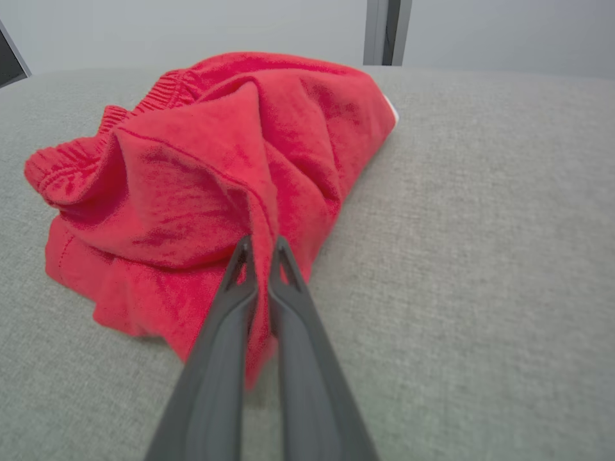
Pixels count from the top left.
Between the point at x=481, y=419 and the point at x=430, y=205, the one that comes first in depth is the point at x=481, y=419.
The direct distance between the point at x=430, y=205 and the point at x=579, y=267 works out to 0.064 metres.
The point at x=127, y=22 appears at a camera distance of 0.658 metres.
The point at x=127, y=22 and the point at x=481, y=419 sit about 0.904 metres from each other.
